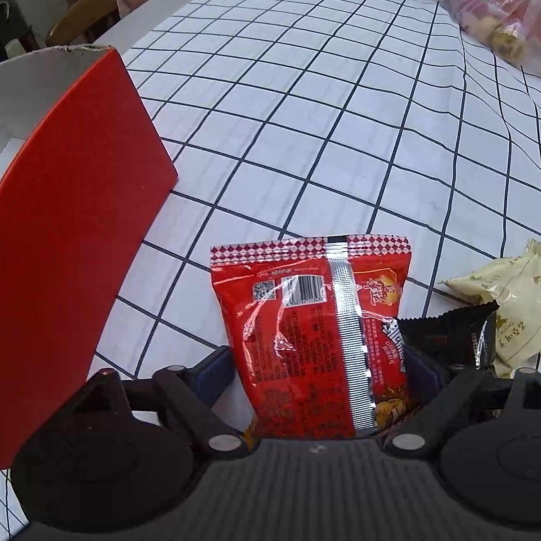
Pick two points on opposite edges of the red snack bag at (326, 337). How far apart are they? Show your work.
Actual size ≈ 7.3 cm
Edge pixels: (228, 339), (400, 336)
Size in the image = √((400 − 228)² + (339 − 336)²) = 172 px
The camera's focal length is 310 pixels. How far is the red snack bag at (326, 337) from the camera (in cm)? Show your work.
Depth = focal length × actual size ÷ size in the image = 310 × 7.3 ÷ 172 = 13.2 cm
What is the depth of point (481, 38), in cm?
27.3
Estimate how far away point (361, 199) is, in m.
0.192
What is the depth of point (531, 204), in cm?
20.2
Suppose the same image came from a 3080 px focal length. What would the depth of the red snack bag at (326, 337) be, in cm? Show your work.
Depth = focal length × actual size ÷ size in the image = 3080 × 7.3 ÷ 172 = 130.7 cm
